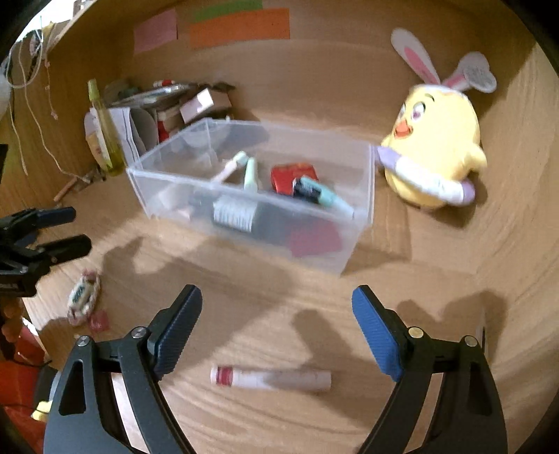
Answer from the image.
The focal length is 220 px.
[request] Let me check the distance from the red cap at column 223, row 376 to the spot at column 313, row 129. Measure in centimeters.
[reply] 39.4 centimeters
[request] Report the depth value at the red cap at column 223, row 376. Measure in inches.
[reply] 4.7 inches
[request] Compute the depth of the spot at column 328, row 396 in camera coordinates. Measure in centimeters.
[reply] 12.0 centimeters
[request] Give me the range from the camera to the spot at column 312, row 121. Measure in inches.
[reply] 14.0 inches
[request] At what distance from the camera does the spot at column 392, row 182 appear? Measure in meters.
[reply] 0.252 meters
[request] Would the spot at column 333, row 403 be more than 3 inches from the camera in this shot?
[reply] yes
